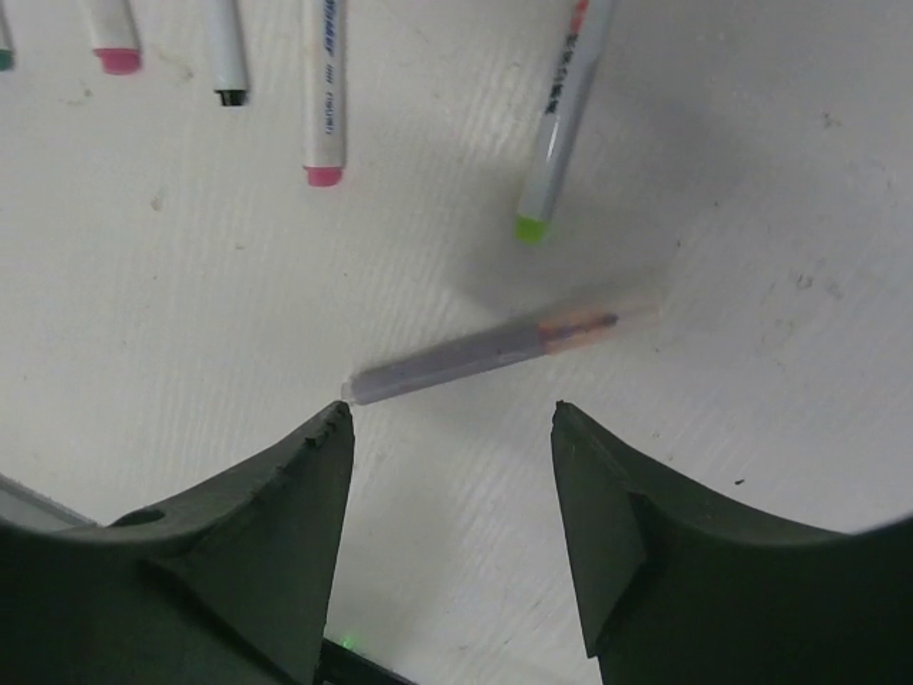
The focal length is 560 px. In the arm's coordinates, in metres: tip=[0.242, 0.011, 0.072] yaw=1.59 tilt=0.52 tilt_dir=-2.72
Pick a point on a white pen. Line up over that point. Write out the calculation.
White pen: pixel (585, 43)
Where the gripper would land: (489, 335)
Error right in the picture ≈ 0.026 m
Error up in the picture ≈ 0.093 m
Picture right, in the arm's axes = (cos(yaw), sin(yaw)) = (cos(1.59), sin(1.59)) = (-0.019, 1.000)
Picture up, in the arm's axes = (-sin(yaw), cos(yaw)) = (-1.000, -0.019)
Move = error right · picture right + error up · picture up = 0.026 · (-0.019, 1.000) + 0.093 · (-1.000, -0.019) = (-0.093, 0.024) m
Goal = tip + move = (0.242, 0.011) + (-0.093, 0.024) = (0.149, 0.035) m
Length of the move = √((-0.093)² + 0.024²) = 0.096 m
Lined up already (within 0.02 m)? 0.096 ≥ 0.02, so no
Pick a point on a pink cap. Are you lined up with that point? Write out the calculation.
Pink cap: pixel (119, 60)
Where the gripper would land: (489, 335)
Error right in the picture ≈ -0.125 m
Error up in the picture ≈ 0.090 m
Picture right, in the arm's axes = (cos(yaw), sin(yaw)) = (cos(1.59), sin(1.59)) = (-0.019, 1.000)
Picture up, in the arm's axes = (-sin(yaw), cos(yaw)) = (-1.000, -0.019)
Move = error right · picture right + error up · picture up = -0.125 · (-0.019, 1.000) + 0.090 · (-1.000, -0.019) = (-0.088, -0.127) m
Goal = tip + move = (0.242, 0.011) + (-0.088, -0.127) = (0.154, -0.116) m
Length of the move = √((-0.088)² + (-0.127)²) = 0.155 m
Lined up (within 0.02 m)? 0.155 ≥ 0.02, so no
